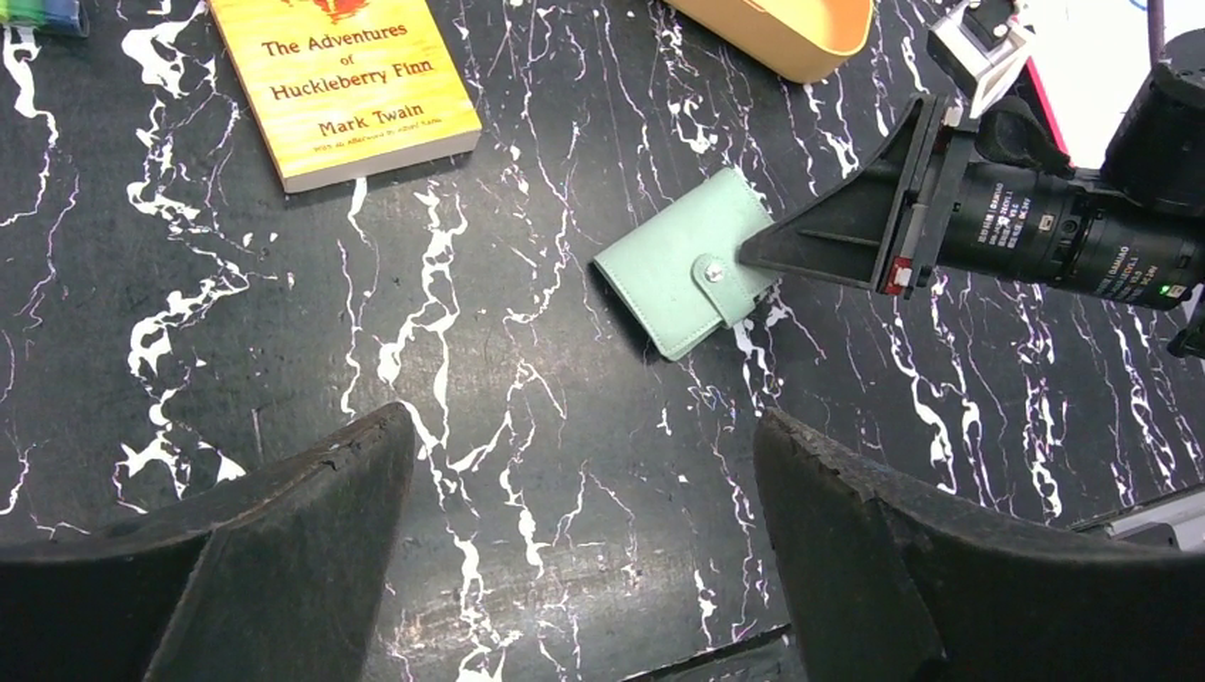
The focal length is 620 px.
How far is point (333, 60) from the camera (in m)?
0.32
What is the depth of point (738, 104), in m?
0.44
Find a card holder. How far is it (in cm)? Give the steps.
Pixel: (671, 270)
Opposite edges: (662, 210), (738, 320)
Size in pixels = sqrt((738 - 662)^2 + (320 - 210)^2) = 134 px
Actual size: about 8.0 cm
Distance = focal length * actual size / size in pixels = 620 * 8.0 / 134 = 37.0 cm
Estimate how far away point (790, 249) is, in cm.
34.7
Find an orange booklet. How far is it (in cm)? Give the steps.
Pixel: (361, 105)
Opposite edges: (249, 97), (446, 50)
Size in pixels = sqrt((446 - 249)^2 + (97 - 50)^2) = 203 px
Actual size: about 10.6 cm
Distance = focal length * actual size / size in pixels = 620 * 10.6 / 203 = 32.4 cm
